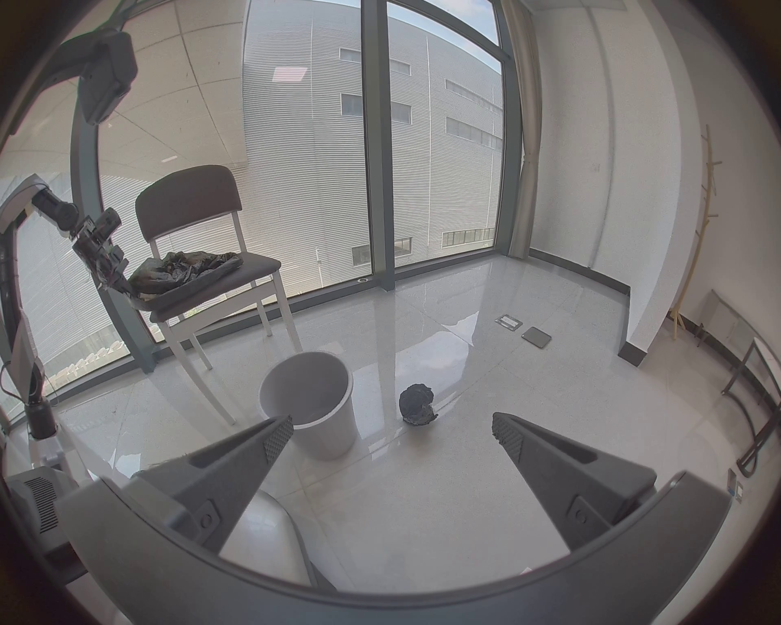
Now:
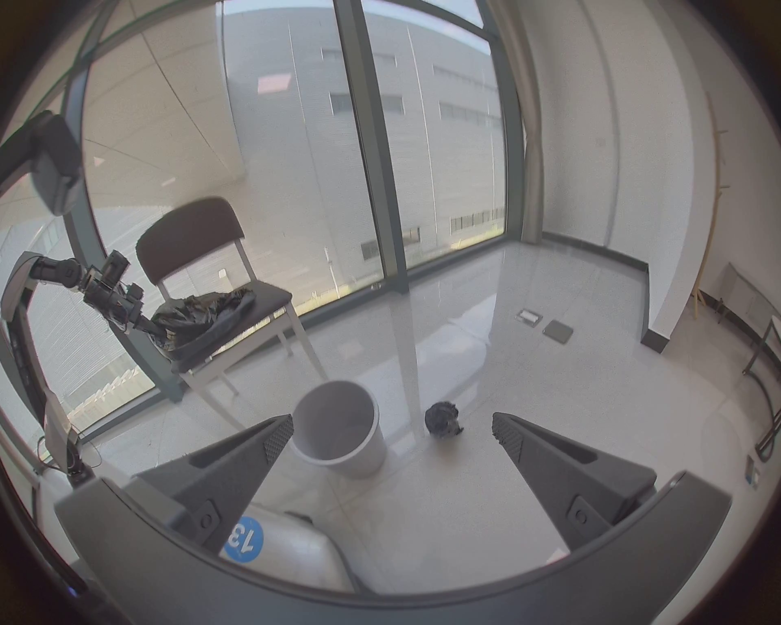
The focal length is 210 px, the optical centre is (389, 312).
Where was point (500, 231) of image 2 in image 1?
[489, 245]
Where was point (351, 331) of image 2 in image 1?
[333, 319]
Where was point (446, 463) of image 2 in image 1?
[418, 452]
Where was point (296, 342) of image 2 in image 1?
[278, 320]
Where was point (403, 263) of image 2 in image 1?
[392, 261]
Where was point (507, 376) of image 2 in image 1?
[484, 372]
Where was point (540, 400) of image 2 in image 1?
[517, 397]
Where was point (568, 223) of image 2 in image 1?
[555, 243]
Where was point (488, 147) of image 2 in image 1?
[486, 163]
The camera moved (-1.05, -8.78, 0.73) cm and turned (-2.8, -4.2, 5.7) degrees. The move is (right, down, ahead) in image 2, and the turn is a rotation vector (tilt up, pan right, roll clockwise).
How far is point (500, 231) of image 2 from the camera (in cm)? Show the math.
Same point in image 1: (489, 245)
Lens distortion: too large to triangulate
Estimated depth ≈ 195.5 cm
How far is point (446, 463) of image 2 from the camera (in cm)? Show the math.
Same point in image 1: (418, 452)
Lens distortion: too large to triangulate
Estimated depth ≈ 52.0 cm
